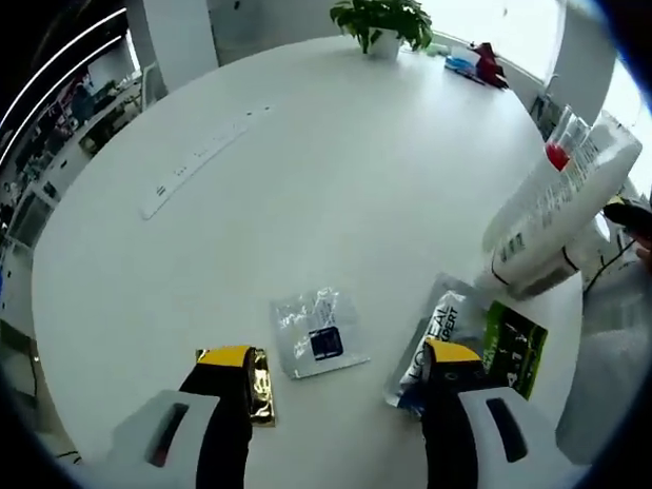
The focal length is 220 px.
Between the white table seen at (334, 171) and the white printed sachet seen at (439, 334), the greater distance from the camera belongs to the white table.
The distance from the camera to the white power strip seen at (202, 155) is 274mm.
Relative to the camera, the point at (349, 231) sits at a depth of 200mm.
In camera coordinates, the point at (398, 255) has a depth of 187mm.
The point at (442, 121) has a depth from the camera of 315mm.
The gold sachet seen at (262, 387) lies at roughly 135mm from the camera.
In camera coordinates, the point at (421, 154) has a depth of 260mm.
Of the point at (244, 284) and the point at (144, 176), the camera is closer to the point at (244, 284).
